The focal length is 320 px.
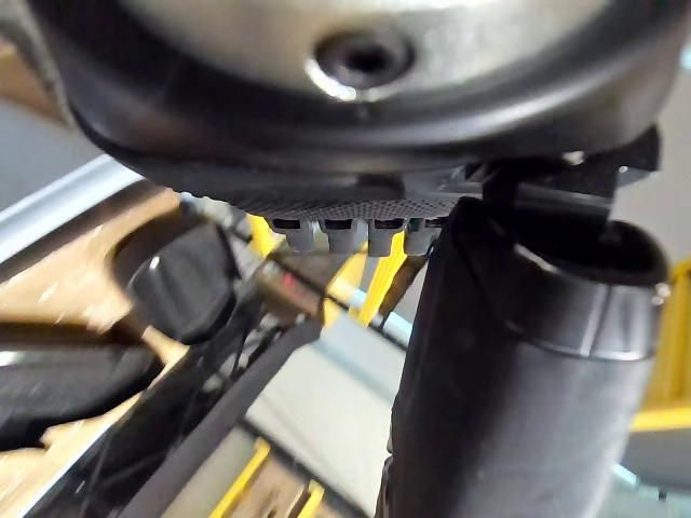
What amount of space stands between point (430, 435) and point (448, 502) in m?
0.01

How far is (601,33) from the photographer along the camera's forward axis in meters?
0.04

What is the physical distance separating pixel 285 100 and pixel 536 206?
0.129 ft

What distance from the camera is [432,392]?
0.06m

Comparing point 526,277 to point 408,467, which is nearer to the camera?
point 526,277

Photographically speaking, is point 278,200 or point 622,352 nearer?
point 622,352

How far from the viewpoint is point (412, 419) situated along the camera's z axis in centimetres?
7.1

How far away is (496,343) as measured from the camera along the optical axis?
50mm

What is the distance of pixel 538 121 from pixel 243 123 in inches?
1.54

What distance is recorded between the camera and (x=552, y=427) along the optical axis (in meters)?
0.05

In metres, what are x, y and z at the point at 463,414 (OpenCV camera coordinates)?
(0.018, 0.025, 0.057)

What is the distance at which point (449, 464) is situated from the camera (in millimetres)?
62

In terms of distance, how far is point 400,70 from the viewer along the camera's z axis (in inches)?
1.57

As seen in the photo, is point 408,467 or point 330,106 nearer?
point 330,106

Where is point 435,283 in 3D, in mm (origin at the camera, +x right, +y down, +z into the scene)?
(15, 2, 64)

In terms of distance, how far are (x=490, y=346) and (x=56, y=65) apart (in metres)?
0.07

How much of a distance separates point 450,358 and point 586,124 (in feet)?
0.14

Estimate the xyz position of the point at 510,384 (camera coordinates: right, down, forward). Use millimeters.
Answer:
(23, 17, 50)

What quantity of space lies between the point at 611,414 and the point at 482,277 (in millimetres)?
28

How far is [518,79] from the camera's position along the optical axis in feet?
0.13

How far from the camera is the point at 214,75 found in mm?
40
